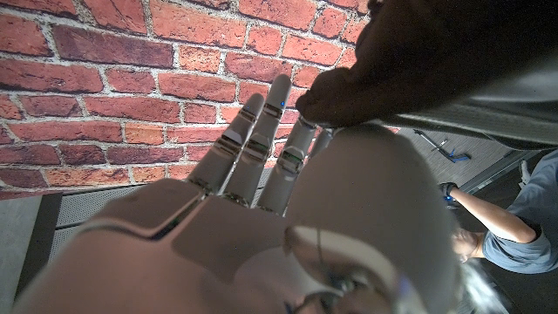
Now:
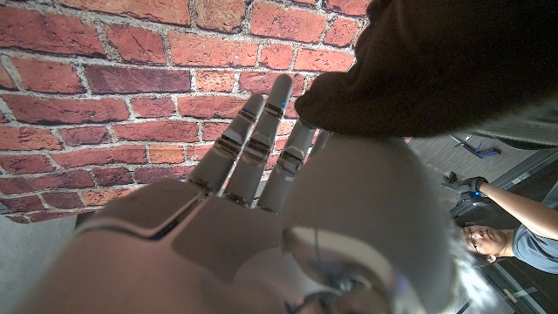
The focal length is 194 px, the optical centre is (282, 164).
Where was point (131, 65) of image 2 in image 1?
[106, 31]
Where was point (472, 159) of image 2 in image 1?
[445, 163]
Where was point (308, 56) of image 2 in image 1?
[296, 43]
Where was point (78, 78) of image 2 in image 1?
[44, 39]
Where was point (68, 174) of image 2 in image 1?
[29, 148]
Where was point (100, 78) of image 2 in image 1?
[70, 41]
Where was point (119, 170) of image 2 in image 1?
[89, 148]
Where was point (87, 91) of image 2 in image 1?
[54, 54]
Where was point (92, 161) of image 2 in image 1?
[59, 136]
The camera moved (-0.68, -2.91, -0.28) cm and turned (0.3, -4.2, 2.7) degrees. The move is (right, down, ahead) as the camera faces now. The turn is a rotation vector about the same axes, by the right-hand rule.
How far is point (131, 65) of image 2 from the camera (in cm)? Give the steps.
Match in image 1: (106, 31)
Lens distortion: small, but non-square pixels can throw off triangulation
Depth by eye ≈ 38.9 cm
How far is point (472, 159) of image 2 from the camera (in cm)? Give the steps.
Match in image 1: (445, 163)
Lens distortion: small
Without the rotation = (445, 163) rotated by (-0.3, 4.2, -2.7) degrees = (471, 155)
Shift in y = 155 - 159 = -4 px, too small to triangulate
Depth by eye ≈ 148.2 cm
